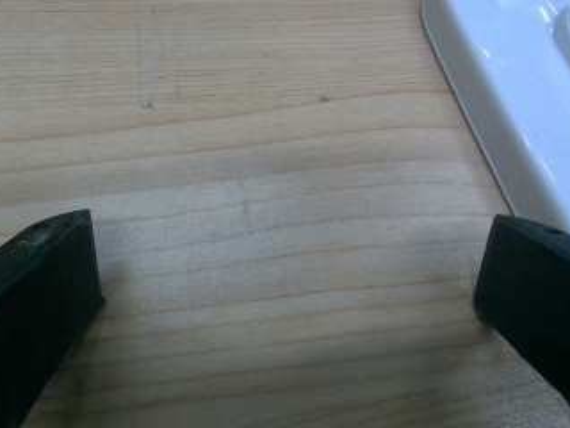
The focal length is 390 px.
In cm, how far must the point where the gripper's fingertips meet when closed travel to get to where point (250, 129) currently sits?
3.5

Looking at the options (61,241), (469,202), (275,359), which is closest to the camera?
(61,241)

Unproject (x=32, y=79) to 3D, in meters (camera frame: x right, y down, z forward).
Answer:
(-0.082, -0.044, 0.119)

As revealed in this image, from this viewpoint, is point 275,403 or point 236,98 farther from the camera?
point 236,98

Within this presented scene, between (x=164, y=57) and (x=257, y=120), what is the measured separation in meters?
0.04

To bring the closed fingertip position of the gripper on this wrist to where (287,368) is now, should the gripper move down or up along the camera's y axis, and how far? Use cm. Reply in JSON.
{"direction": "down", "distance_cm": 2.8}

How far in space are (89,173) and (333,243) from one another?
0.07 meters

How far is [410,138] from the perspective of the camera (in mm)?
120

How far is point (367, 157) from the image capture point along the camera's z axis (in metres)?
0.12

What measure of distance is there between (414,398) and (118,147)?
0.10 m

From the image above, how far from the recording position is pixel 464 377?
93 mm

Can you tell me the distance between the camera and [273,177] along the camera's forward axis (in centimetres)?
11.1

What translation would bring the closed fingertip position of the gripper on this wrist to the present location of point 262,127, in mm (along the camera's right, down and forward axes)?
(-6, -34, 4)

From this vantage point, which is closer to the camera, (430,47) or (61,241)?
(61,241)

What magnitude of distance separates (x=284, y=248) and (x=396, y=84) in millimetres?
68

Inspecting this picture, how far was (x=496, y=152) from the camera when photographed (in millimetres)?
116

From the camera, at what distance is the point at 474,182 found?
115 mm

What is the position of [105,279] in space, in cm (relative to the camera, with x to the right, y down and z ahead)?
(-4.6, 1.7, 9.5)

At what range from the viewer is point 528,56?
0.12 meters

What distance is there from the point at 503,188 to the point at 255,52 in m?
0.09

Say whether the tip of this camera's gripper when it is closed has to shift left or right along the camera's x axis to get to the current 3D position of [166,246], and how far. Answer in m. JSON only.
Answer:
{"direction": "left", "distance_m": 0.031}

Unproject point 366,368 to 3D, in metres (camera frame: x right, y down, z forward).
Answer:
(0.019, 0.036, 0.092)

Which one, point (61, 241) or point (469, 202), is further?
point (469, 202)

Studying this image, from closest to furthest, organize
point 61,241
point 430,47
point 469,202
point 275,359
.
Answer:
point 61,241 < point 275,359 < point 469,202 < point 430,47

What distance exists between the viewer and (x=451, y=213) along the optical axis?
11.1 cm

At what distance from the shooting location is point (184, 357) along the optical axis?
0.291ft

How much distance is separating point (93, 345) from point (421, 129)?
0.359 feet
